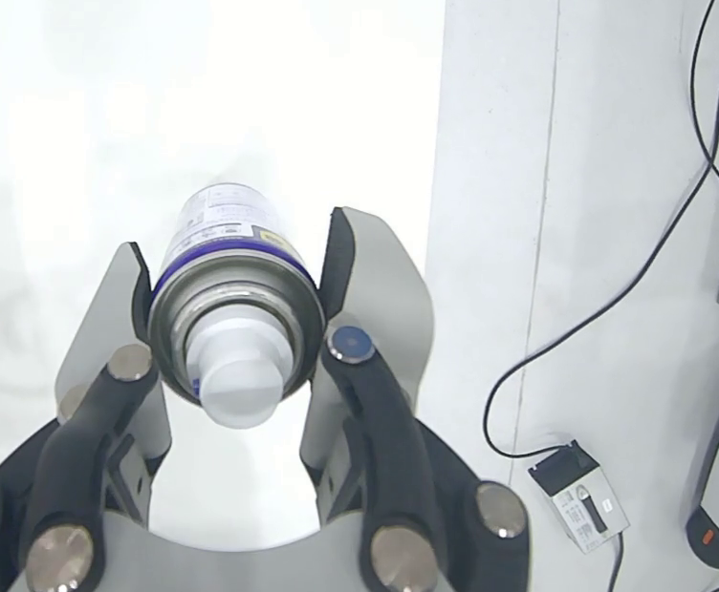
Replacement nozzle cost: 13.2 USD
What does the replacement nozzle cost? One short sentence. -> The replacement nozzle costs 13.2 USD.
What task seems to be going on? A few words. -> Gripping a spray can
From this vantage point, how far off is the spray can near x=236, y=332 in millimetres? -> 89
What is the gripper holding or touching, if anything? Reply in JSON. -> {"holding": "a spray can with a white nozzle"}
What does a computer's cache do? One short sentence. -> A cache keeps frequently used data close at hand so it can be accessed faster.
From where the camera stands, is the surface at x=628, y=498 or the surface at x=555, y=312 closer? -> surface at x=555, y=312
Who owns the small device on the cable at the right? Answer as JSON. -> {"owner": null, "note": "can't tell from the photo"}
